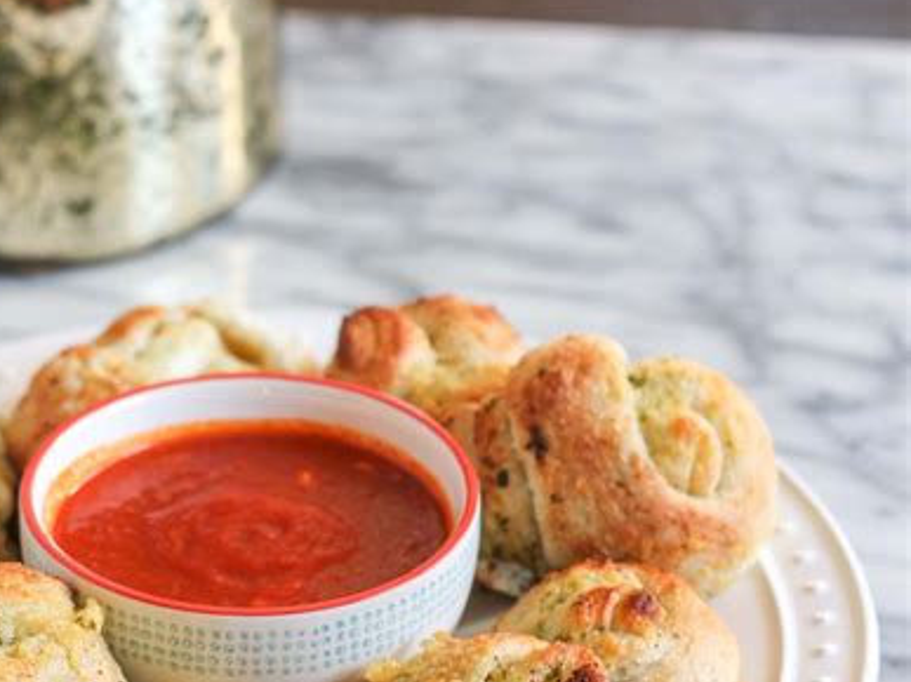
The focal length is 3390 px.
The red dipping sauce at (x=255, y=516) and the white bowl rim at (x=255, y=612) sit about 2.0 in from each other.
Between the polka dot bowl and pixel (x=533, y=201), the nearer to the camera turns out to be the polka dot bowl.
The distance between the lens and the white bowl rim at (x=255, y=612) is 30.4 in.
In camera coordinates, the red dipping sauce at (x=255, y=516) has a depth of 32.3 in.
